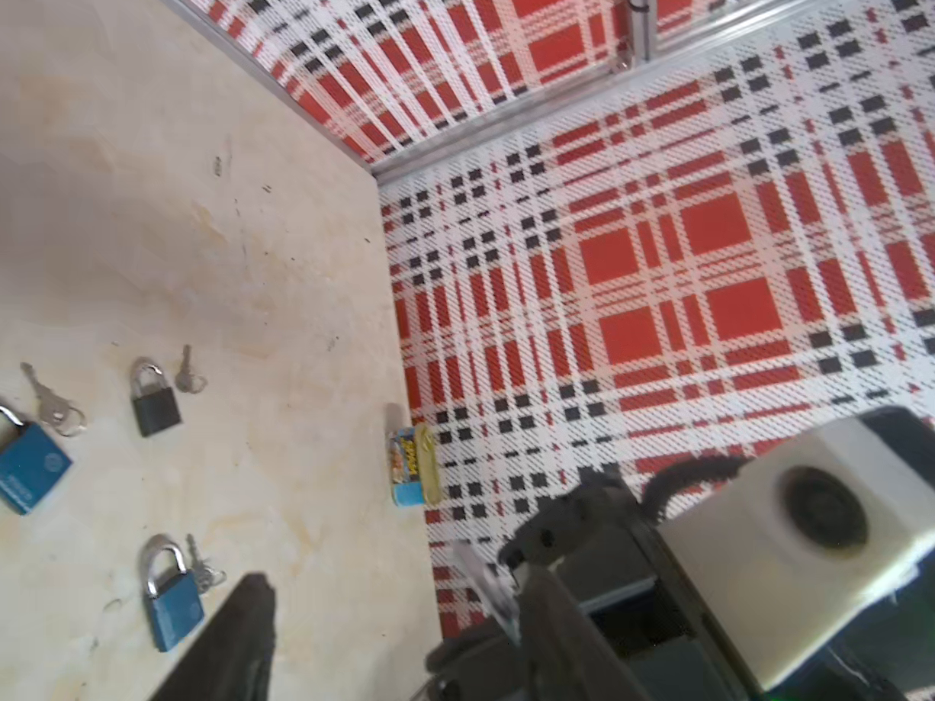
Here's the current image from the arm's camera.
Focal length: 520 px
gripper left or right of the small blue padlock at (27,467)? Right
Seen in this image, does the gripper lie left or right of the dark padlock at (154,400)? Right
